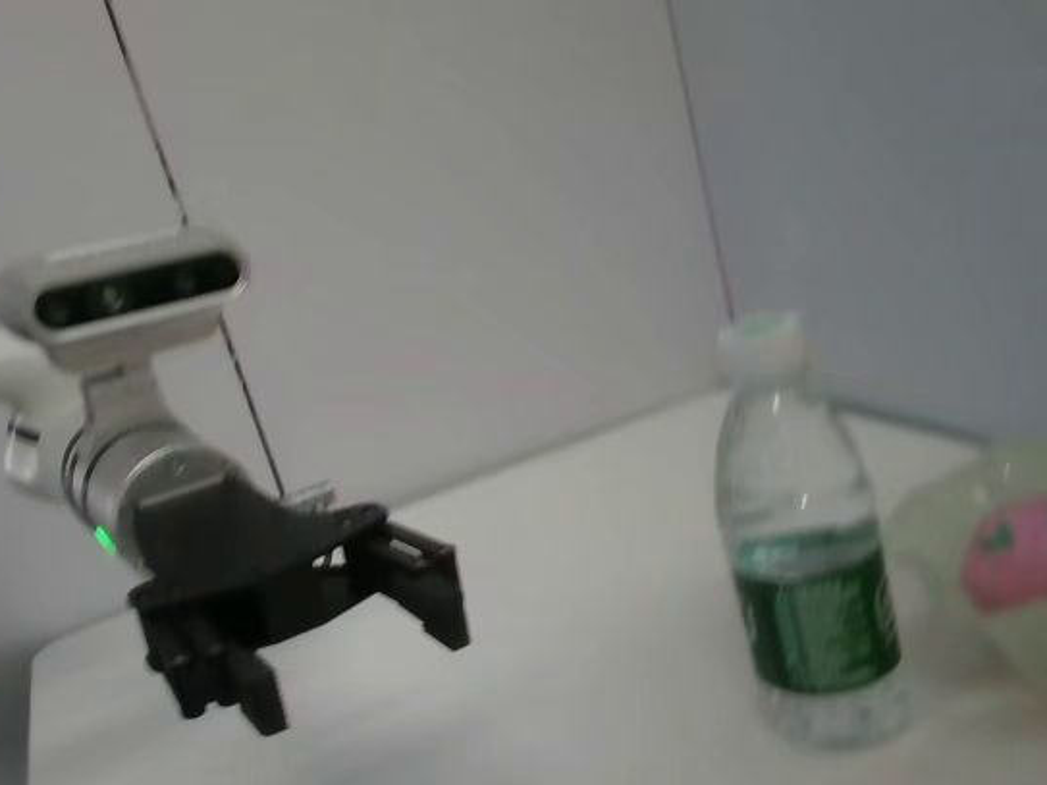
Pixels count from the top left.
[request] How wide is the bottle where the fingers would close on it in centimeters? Tell me briefly.
[reply] Something like 6 centimetres.
[request] Quick check: how far is the peach at [1015, 550] from the bottle at [812, 581] in centimeters? Tell me briefly.
[reply] Roughly 10 centimetres in a straight line.
[request] How long is the bottle in actual size in centimeters? Tell me briefly.
[reply] close to 18 centimetres
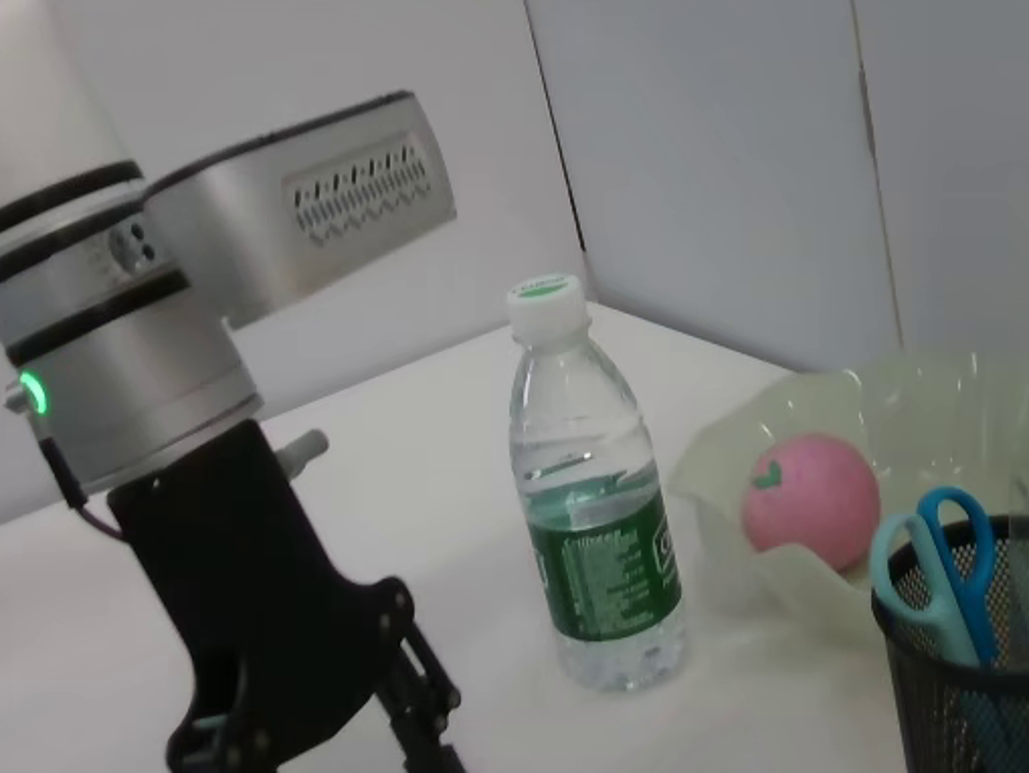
[request] Quick check: how far is the pink peach at [807, 492] from the pale green fruit plate at [1025, 411] in centimeters? Tell me briefly.
[reply] Roughly 13 centimetres in a straight line.
